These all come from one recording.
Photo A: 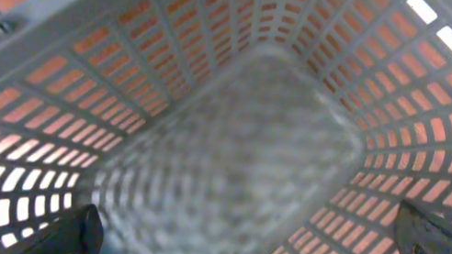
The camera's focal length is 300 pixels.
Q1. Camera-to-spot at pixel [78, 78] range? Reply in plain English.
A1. About 0.255 m from the camera.

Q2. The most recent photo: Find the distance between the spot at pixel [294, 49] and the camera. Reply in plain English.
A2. It's roughly 0.415 m from the lens.

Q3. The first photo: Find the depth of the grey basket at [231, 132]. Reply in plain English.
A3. 0.415 m.

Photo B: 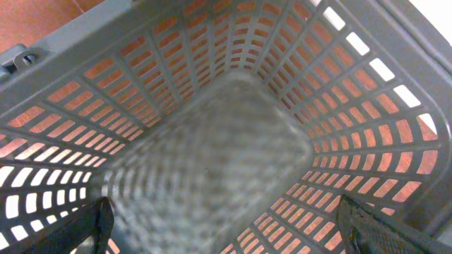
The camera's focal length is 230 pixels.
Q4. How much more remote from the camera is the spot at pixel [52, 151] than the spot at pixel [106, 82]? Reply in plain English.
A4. I'd say 0.041 m.

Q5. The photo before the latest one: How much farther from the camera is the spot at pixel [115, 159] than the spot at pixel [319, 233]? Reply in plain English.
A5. Something like 0.074 m.

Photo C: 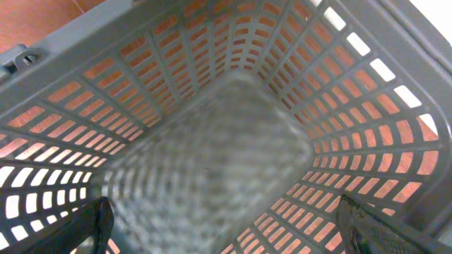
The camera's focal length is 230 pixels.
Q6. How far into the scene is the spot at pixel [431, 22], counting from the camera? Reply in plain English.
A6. 0.162 m or so.

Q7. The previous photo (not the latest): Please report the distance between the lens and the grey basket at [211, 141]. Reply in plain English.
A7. Approximately 0.410 m.

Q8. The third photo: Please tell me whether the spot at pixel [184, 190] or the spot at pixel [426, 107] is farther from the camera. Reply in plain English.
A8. My answer is the spot at pixel [184, 190].

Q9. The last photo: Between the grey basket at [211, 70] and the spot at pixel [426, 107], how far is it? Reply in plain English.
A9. Close to 0.279 m.

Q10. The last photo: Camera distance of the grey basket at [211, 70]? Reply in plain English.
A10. Maybe 0.378 m.

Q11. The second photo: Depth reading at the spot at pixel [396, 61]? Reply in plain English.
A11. The camera is 0.211 m from the spot at pixel [396, 61].

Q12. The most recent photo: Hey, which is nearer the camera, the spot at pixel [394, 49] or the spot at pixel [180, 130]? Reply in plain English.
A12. The spot at pixel [394, 49], by the look of it.

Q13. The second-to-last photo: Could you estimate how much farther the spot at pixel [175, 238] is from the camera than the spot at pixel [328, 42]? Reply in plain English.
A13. The spot at pixel [175, 238] sits 0.114 m further back.

